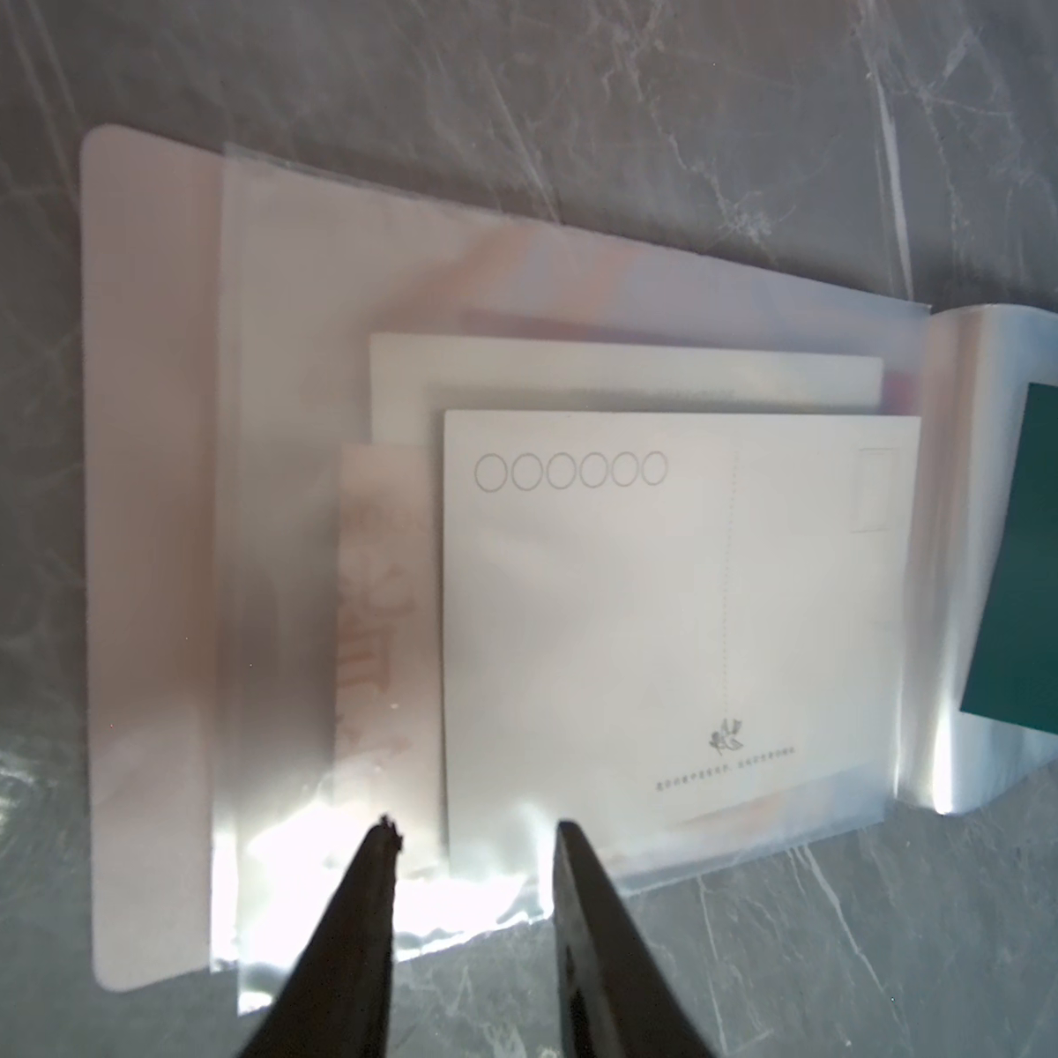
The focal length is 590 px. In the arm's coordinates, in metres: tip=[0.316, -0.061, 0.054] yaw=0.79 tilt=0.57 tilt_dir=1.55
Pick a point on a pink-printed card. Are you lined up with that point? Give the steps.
Pink-printed card: at (383, 622)
Spot straight below the gripper: (416, 767)
Gap right in the picture: about -0.006 m
Gap up in the picture: about 0.029 m
Picture right, in the arm's axes = (cos(yaw), sin(yaw)) = (cos(0.79), sin(0.79)) = (0.704, 0.710)
Picture up, in the arm's axes = (-sin(yaw), cos(yaw)) = (-0.710, 0.704)
Move = gap right * picture right + gap up * picture up = -0.006 * (0.704, 0.710) + 0.029 * (-0.710, 0.704) = (-0.025, 0.016) m
New position = tip + move = (0.316, -0.061) + (-0.025, 0.016) = (0.291, -0.045) m
Length of the move = sqrt((-0.025)^2 + 0.016^2) = 0.030 m
Lined up (within 0.02 m)? 0.030 >= 0.02, so no
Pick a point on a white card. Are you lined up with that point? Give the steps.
White card: at (666, 622)
Spot straight below the gripper: (416, 767)
Gap right in the picture: about 0.059 m
Gap up in the picture: about 0.024 m
Picture right, in the arm's axes = (cos(yaw), sin(yaw)) = (cos(0.79), sin(0.79)) = (0.704, 0.710)
Picture up, in the arm's axes = (-sin(yaw), cos(yaw)) = (-0.710, 0.704)
Move = gap right * picture right + gap up * picture up = 0.059 * (0.704, 0.710) + 0.024 * (-0.710, 0.704) = (0.024, 0.059) m
New position = tip + move = (0.316, -0.061) + (0.024, 0.059) = (0.340, -0.002) m
Length of the move = sqrt(0.024^2 + 0.059^2) = 0.064 m
Lined up (within 0.02 m)? 0.064 >= 0.02, so no
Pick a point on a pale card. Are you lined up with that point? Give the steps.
Pale card: at (621, 376)
Spot straight below the gripper: (416, 767)
Gap right in the picture: about 0.049 m
Gap up in the picture: about 0.077 m
Picture right, in the arm's axes = (cos(yaw), sin(yaw)) = (cos(0.79), sin(0.79)) = (0.704, 0.710)
Picture up, in the arm's axes = (-sin(yaw), cos(yaw)) = (-0.710, 0.704)
Move = gap right * picture right + gap up * picture up = 0.049 * (0.704, 0.710) + 0.077 * (-0.710, 0.704) = (-0.020, 0.089) m
New position = tip + move = (0.316, -0.061) + (-0.020, 0.089) = (0.296, 0.028) m
Length of the move = sqrt((-0.020)^2 + 0.089^2) = 0.091 m
Lined up (within 0.02 m)? 0.091 >= 0.02, so no
